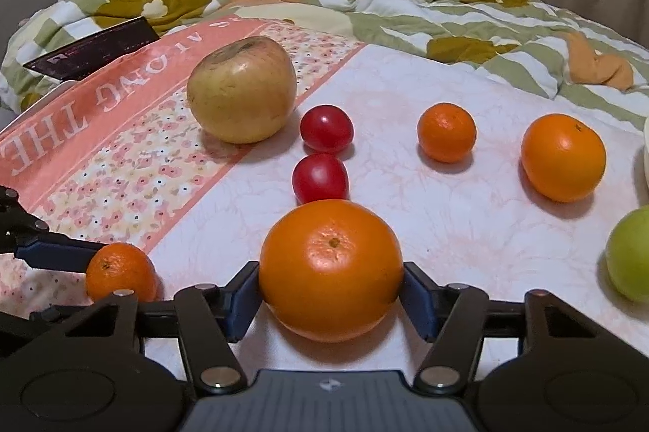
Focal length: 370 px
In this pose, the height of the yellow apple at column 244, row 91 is 0.061 m.
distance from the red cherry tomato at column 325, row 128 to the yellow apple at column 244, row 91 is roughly 0.053 m
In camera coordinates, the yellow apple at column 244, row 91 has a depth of 0.202 m.
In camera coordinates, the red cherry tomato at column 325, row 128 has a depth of 0.221 m.
